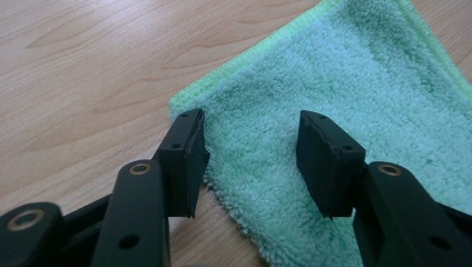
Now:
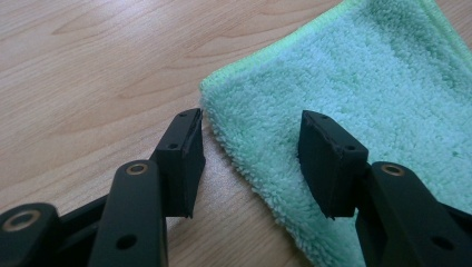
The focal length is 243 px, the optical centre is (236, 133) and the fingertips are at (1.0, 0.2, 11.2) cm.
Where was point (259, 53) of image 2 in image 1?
[229, 64]
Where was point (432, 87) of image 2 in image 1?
[411, 91]
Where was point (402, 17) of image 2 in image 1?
[380, 19]
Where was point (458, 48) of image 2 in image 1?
[436, 51]
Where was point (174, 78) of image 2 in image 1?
[150, 90]
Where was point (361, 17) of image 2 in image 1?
[339, 19]
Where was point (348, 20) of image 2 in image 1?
[326, 22]
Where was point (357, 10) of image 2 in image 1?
[335, 12]
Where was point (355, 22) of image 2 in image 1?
[333, 25]
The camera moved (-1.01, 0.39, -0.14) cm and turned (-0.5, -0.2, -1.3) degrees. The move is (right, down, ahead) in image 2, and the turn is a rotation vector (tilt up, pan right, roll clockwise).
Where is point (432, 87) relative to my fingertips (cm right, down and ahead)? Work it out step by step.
Match in image 1: (411, 91)
Lens distortion: small
Without the rotation = (411, 91) rotated by (0.5, 0.2, 1.3) degrees = (413, 93)
Disparity in x = 413 − 432 = -19 px
Pixels from centre = 413 − 236 = 177 px
Depth = (focal length × move right − pixels from centre × move ahead) / disparity = (243 × (-1.01) − 177 × (-0.14)) / (-19) = (-245.43 − (-24.78)) / (-19) = -220.65 / (-19) = 11.6 cm
Right of the camera = (x − centre x) × depth / focal length = (432 − 236) × 11.6 / 243 = 9.4 cm
Down from the camera = (y − centre y) × depth / focal length = (87 − 133) × 11.6 / 243 = -2.2 cm
Offset = (right, down, depth) − fingertips = (9.4, -2.2, 11.6) − (1.0, 0.2, 11.2) = (8.4, -2.4, 0.4) cm
If I closed now, would that point be between the fingertips? no
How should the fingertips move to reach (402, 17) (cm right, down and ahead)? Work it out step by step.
Match in image 1: (380, 19)
Lens distortion: small
Without the rotation = (380, 19) rotated by (0.5, 0.2, 1.3) degrees = (384, 19)
Disparity in x = 384 − 402 = -18 px
Pixels from centre = 384 − 236 = 148 px
Depth = (focal length × move right − pixels from centre × move ahead) / disparity = (243 × (-1.01) − 148 × (-0.14)) / (-18) = (-245.43 − (-20.72)) / (-18) = -224.71 / (-18) = 12.5 cm
Right of the camera ≈ 8.7 cm
Down from the camera ≈ -6.0 cm
Offset = (right, down, depth) − fingertips = (8.7, -6.0, 12.5) − (1.0, 0.2, 11.2) = (7.7, -6.2, 1.3) cm
If I closed now, would that point be between the fingertips? no
